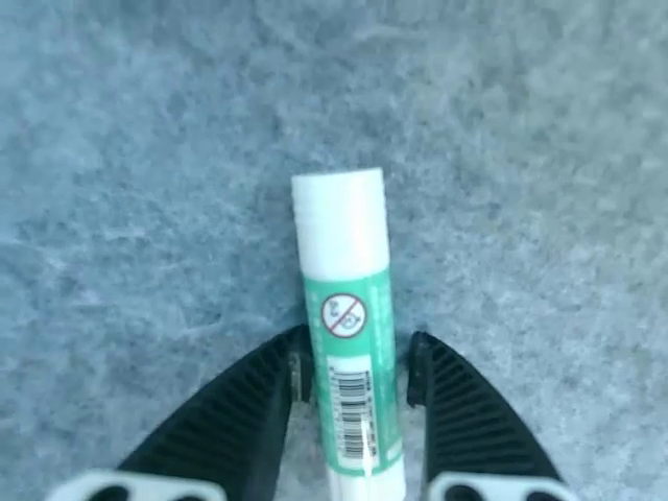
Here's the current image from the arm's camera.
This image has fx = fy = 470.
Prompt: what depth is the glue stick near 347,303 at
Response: 10.3 centimeters

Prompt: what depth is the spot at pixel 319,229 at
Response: 10.0 centimeters

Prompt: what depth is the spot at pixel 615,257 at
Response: 11.4 centimeters

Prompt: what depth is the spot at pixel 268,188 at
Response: 11.0 centimeters

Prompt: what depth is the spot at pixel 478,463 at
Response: 8.2 centimeters

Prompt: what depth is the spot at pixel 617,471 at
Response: 12.8 centimeters

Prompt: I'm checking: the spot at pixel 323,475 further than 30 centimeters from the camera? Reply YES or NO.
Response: NO

